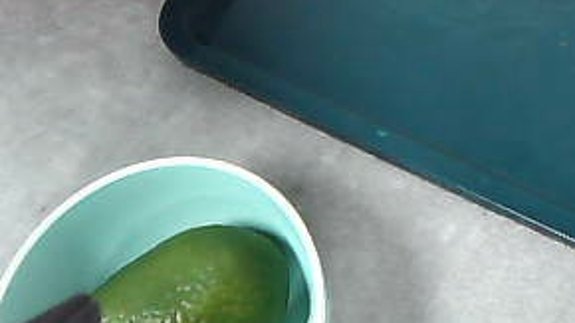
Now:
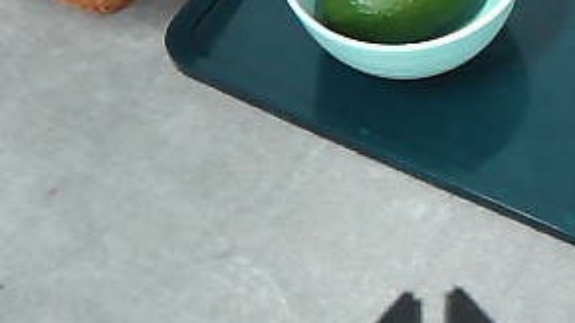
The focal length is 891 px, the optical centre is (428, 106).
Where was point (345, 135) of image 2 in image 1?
[362, 139]
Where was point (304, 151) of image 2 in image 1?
[316, 157]
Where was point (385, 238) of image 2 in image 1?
[408, 265]
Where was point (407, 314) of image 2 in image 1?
on the gripper
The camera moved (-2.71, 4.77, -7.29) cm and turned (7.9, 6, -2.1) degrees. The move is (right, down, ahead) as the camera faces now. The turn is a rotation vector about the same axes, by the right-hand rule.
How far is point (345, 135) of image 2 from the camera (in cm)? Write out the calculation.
Match in image 1: (362, 139)
Lens distortion: small
With the camera's turn undone = (362, 139) rotated by (-7.9, -6, 2.1) degrees = (262, 261)
Disparity in y = 261 - 135 = 126 px
Pixels from centre = 261 - 106 = 155 px
Depth = (focal length * move down - pixels from centre * move ahead) / disparity = (891 * 4.77 - 155 * (-7.29)) / 126 = (4250.07 - (-1129.95)) / 126 = 5380.02 / 126 = 42.7 cm
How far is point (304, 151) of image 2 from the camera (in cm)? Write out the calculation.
Match in image 1: (316, 157)
Lens distortion: small
With the camera's turn undone = (316, 157) rotated by (-7.9, -6, 2.1) degrees = (212, 278)
Disparity in y = 278 - 151 = 127 px
Pixels from centre = 278 - 106 = 172 px
Depth = (focal length * move down - pixels from centre * move ahead) / disparity = (891 * 4.77 - 172 * (-7.29)) / 127 = (4250.07 - (-1253.88)) / 127 = 5503.95 / 127 = 43.3 cm
